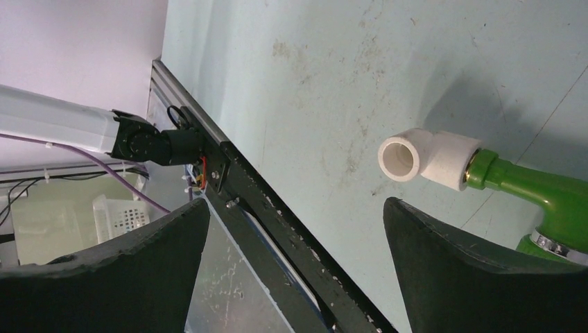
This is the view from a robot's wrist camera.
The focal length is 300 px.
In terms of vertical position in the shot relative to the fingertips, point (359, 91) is further up.
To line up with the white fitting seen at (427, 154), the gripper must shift right.
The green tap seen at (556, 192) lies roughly 14.8 cm from the fingertips.
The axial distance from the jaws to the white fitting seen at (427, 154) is 5.5 cm.
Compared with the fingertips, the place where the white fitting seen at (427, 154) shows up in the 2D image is higher.
